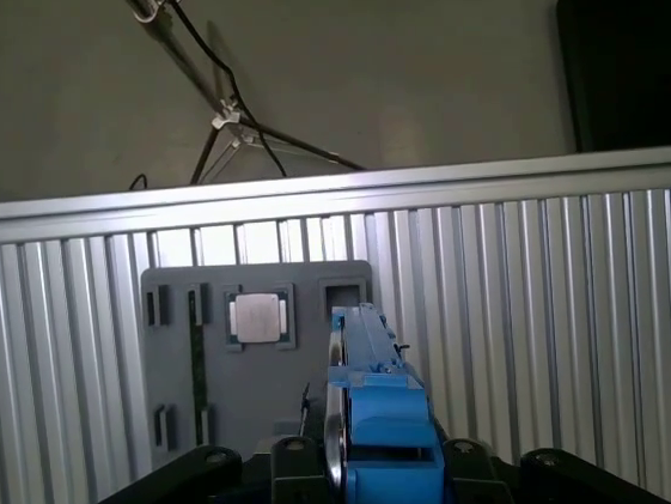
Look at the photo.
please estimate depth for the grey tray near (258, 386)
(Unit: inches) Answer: 16 inches
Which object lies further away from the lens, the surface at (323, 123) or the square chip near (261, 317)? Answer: the surface at (323, 123)
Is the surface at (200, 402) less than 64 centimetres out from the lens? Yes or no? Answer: yes
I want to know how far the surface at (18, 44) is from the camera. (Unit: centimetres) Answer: 124 centimetres
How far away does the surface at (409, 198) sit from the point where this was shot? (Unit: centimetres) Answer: 43 centimetres
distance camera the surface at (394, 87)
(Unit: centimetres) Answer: 124 centimetres
